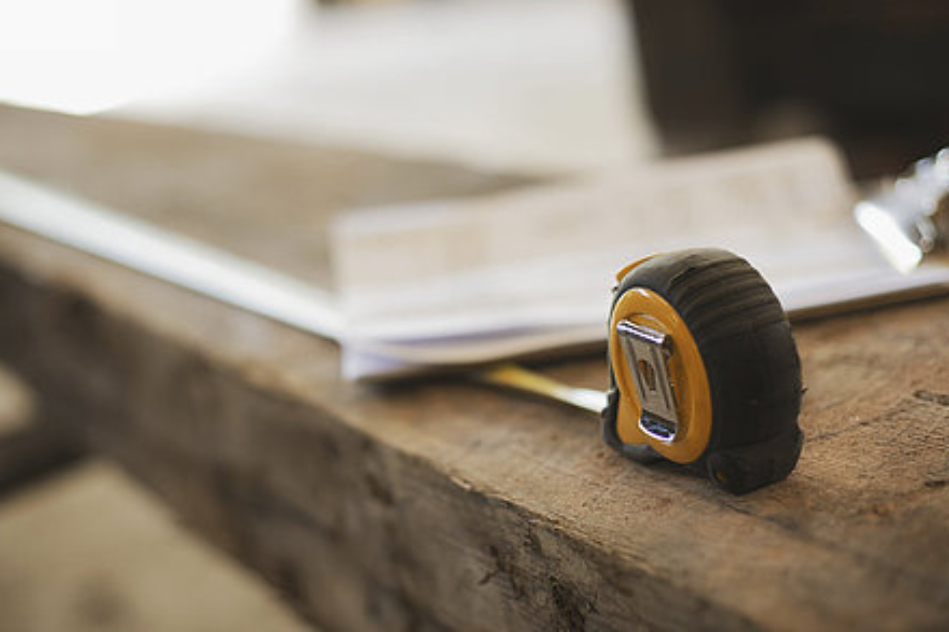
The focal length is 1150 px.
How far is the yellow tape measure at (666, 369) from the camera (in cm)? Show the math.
Endpoints: (482, 375), (803, 377)
Actual size ≈ 12.9 cm
Size in pixels = √((803 - 482)² + (377 - 375)²) = 321 px
Distance = focal length · actual size / size in pixels = 1150 · 12.9 / 321 = 46.2 cm
